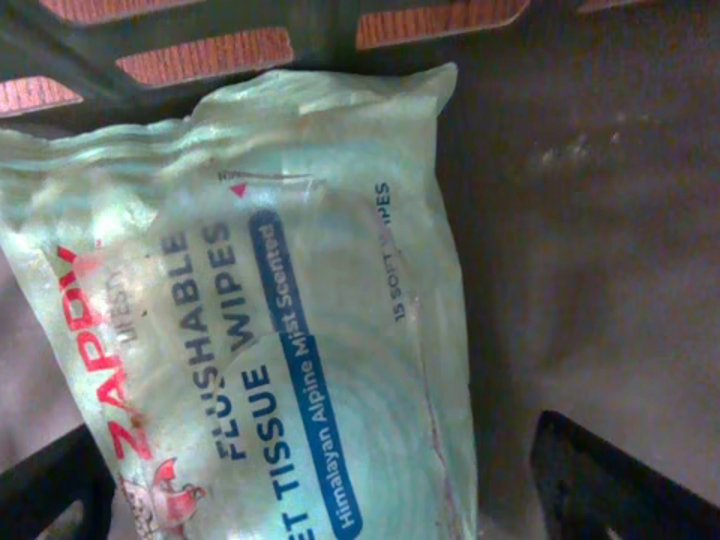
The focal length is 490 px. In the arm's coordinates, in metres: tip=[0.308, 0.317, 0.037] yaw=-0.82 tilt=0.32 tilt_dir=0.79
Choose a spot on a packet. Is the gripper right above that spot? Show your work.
Packet: pixel (225, 239)
Spot straight below the gripper: (323, 443)
Error right in the image ~ -0.013 m
Error up in the image ~ 0.041 m
Image right, in the arm's axes = (cos(yaw), sin(yaw)) = (cos(-0.82), sin(-0.82)) = (0.682, -0.731)
Image up, in the arm's axes = (-sin(yaw), cos(yaw)) = (0.731, 0.682)
Move = error right * image right + error up * image up = -0.013 * (0.682, -0.731) + 0.041 * (0.731, 0.682) = (0.021, 0.037) m
Target = tip + move = (0.308, 0.317) + (0.021, 0.037) = (0.329, 0.354) m
Distance to move = sqrt(0.021**2 + 0.037**2) = 0.043 m
Lined up (within 0.02 m)? 0.043 >= 0.02, so no
